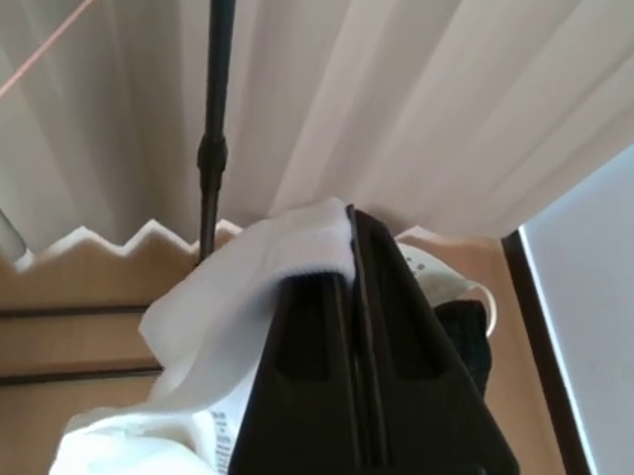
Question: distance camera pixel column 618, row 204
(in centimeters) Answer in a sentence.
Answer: Relative to the camera, pixel column 618, row 204 sits at a depth of 131.6 cm.

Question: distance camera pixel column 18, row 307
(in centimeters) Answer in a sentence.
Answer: Relative to the camera, pixel column 18, row 307 sits at a depth of 130.0 cm.

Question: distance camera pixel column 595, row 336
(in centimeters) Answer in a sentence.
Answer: Relative to the camera, pixel column 595, row 336 sits at a depth of 139.2 cm.

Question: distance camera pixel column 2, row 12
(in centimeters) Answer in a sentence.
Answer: Relative to the camera, pixel column 2, row 12 sits at a depth of 66.9 cm.

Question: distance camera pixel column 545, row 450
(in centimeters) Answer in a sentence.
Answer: Relative to the camera, pixel column 545, row 450 sits at a depth of 150.6 cm.

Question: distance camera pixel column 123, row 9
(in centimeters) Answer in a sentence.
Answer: Relative to the camera, pixel column 123, row 9 sits at a depth of 69.5 cm.

